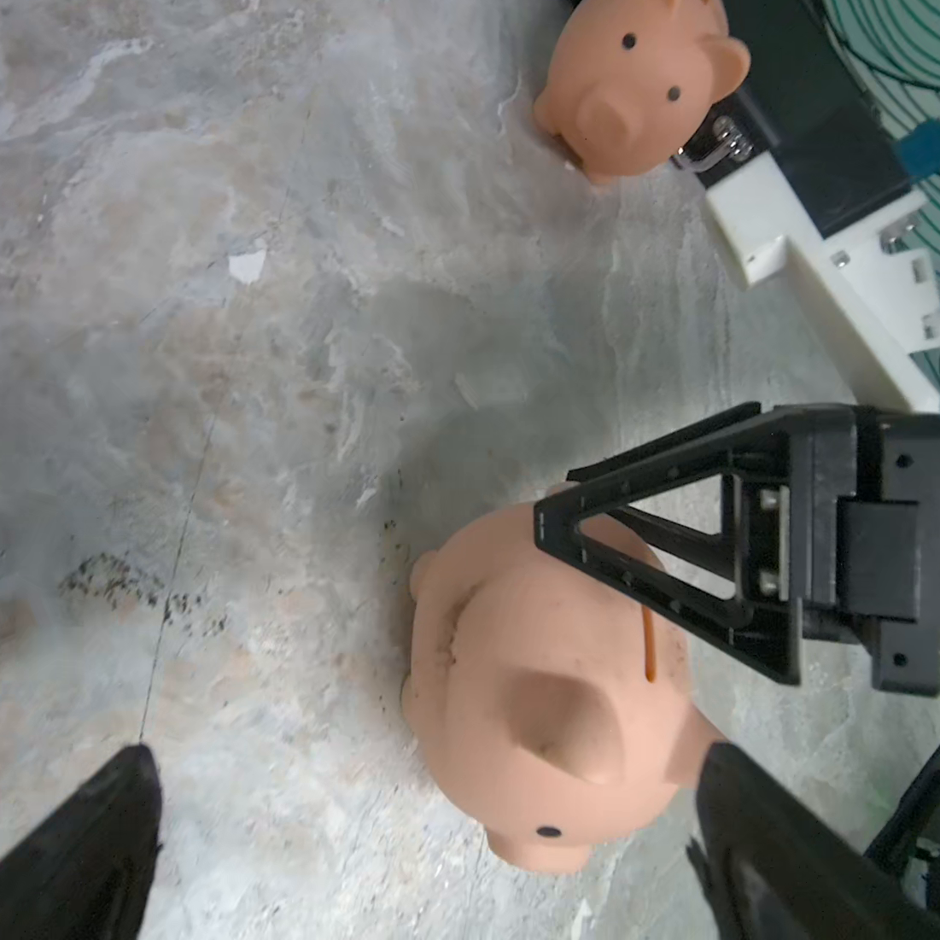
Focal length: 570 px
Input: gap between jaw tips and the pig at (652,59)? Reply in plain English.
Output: Around 361 mm, I'd say.
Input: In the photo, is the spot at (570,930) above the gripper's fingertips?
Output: No.
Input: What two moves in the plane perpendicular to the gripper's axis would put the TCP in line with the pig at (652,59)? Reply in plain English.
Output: It's 127 mm right and 121 mm up.
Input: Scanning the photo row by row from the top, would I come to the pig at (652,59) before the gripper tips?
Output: Yes.
